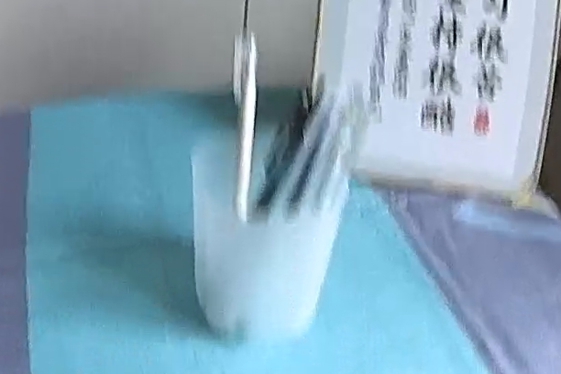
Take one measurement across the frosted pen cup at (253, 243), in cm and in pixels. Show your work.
Physical size ~ 6.9 cm
Edge pixels: (194, 227), (328, 264)
Apparent size = sqrt((328 - 194)**2 + (264 - 227)**2) = 139 px
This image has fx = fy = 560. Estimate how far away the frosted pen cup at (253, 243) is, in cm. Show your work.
Distance = focal length * physical size / apparent size = 560 * 6.9 / 139 = 27.8 cm
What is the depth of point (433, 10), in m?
0.367
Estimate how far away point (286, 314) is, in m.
0.297
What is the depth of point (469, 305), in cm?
33.5
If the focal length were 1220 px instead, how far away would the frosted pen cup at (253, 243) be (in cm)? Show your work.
Distance = focal length * physical size / apparent size = 1220 * 6.9 / 139 = 60.6 cm
